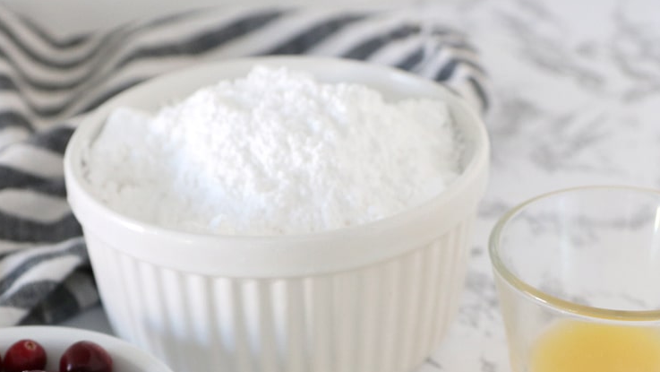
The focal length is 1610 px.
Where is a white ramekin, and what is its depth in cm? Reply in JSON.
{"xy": [285, 279], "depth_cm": 43.5}
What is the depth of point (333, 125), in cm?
46.1
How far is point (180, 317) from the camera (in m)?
0.45
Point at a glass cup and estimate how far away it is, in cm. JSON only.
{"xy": [617, 317], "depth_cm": 40.9}
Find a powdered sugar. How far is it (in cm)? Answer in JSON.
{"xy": [275, 156], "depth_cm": 45.4}
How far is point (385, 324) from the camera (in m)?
0.46
